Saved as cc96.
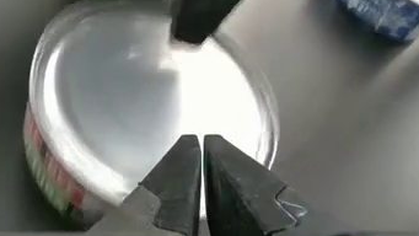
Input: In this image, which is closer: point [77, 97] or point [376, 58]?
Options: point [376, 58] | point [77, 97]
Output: point [77, 97]
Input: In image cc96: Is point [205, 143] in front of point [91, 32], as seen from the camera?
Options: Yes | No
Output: Yes
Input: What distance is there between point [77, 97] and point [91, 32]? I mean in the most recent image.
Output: 2.3 centimetres
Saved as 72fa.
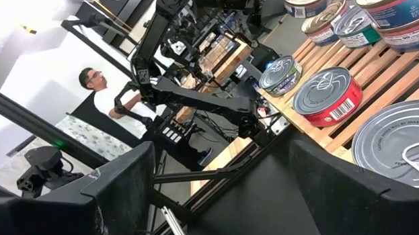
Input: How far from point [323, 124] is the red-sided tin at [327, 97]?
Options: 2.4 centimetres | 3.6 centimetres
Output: 3.6 centimetres
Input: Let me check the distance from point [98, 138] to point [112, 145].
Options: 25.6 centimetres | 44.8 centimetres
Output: 25.6 centimetres
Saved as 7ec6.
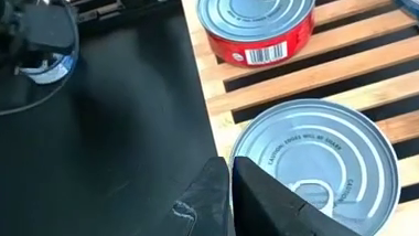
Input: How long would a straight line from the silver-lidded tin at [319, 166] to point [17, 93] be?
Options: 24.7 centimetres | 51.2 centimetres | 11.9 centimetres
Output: 51.2 centimetres
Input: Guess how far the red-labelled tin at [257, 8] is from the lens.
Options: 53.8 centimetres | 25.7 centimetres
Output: 25.7 centimetres
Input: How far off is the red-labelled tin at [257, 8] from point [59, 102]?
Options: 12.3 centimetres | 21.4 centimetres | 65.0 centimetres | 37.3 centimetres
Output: 37.3 centimetres
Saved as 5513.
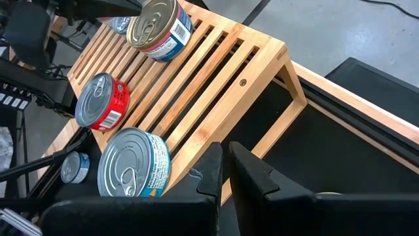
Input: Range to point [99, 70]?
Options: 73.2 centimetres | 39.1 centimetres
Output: 39.1 centimetres
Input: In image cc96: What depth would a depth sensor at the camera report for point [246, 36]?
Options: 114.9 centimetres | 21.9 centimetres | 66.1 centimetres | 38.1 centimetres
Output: 21.9 centimetres
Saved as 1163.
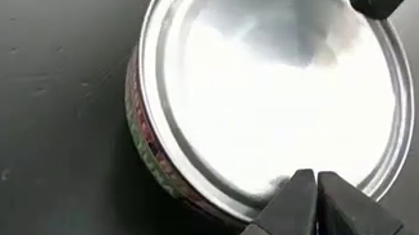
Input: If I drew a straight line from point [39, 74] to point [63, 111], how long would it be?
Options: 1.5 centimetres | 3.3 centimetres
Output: 1.5 centimetres
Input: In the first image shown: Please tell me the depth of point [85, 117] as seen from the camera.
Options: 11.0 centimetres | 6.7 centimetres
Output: 11.0 centimetres
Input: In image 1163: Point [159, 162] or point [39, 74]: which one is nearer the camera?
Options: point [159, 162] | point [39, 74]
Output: point [159, 162]
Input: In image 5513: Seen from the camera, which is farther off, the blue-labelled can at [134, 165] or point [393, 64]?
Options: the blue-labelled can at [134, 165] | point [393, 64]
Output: point [393, 64]
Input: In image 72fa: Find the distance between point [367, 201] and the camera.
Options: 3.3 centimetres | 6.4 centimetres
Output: 6.4 centimetres
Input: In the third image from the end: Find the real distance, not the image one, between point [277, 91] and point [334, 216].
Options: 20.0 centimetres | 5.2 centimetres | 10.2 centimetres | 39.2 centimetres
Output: 10.2 centimetres
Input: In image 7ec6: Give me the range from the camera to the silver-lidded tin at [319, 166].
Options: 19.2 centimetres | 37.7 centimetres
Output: 19.2 centimetres
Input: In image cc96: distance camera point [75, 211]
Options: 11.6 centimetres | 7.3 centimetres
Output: 11.6 centimetres
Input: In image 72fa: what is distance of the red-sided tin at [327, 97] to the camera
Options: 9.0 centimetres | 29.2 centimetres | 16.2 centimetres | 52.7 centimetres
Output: 29.2 centimetres
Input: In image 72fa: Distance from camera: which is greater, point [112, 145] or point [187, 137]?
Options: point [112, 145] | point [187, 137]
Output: point [112, 145]
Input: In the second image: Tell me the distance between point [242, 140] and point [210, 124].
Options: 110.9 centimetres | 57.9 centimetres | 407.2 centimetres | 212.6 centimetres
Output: 110.9 centimetres
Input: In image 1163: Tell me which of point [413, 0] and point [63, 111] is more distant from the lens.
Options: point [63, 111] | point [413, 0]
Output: point [413, 0]
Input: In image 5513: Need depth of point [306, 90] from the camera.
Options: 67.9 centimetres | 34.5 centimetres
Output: 34.5 centimetres
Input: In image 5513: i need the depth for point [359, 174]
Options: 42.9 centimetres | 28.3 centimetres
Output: 28.3 centimetres
